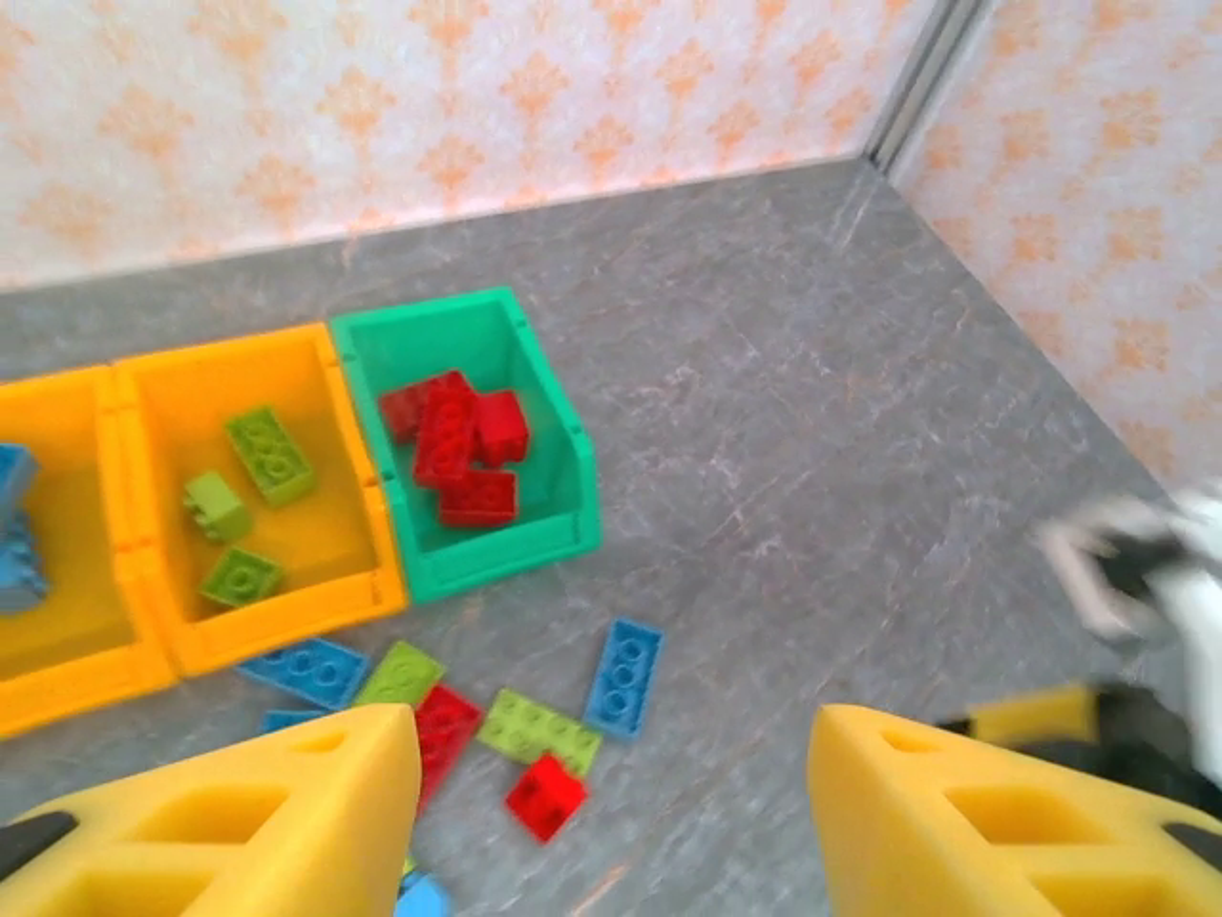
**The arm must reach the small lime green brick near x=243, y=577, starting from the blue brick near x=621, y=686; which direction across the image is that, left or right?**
Left.

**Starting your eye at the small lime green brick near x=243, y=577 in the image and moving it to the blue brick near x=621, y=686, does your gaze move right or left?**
Right.

